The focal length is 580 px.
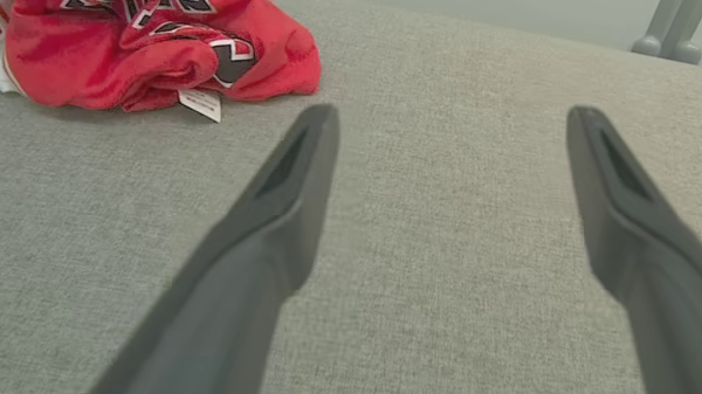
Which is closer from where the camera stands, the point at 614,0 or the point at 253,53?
the point at 253,53

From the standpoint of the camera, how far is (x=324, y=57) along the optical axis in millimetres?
380

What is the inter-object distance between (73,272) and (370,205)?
12.9 centimetres

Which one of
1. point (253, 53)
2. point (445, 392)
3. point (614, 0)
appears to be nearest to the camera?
point (445, 392)

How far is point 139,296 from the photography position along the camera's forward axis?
253mm

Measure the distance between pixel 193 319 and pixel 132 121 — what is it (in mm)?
274

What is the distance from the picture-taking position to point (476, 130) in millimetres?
337

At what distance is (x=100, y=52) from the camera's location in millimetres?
310

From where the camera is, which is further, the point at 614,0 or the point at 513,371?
the point at 614,0

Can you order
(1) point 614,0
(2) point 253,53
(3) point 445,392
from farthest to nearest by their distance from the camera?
(1) point 614,0 > (2) point 253,53 > (3) point 445,392

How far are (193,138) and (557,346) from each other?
20.7cm

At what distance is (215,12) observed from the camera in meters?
0.320

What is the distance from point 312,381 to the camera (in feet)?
0.766

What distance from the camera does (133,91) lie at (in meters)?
0.317

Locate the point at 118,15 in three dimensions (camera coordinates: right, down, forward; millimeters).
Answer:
(-122, -96, 309)

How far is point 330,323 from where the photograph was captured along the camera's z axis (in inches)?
9.78

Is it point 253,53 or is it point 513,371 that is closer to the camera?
point 513,371

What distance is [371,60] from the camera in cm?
38.2

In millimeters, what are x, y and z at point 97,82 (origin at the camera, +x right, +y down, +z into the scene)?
(-131, -60, 311)

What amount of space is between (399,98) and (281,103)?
0.236 ft

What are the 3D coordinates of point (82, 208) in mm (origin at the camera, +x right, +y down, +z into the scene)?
(-120, 4, 281)

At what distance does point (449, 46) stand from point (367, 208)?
174mm

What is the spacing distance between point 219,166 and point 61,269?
0.081m
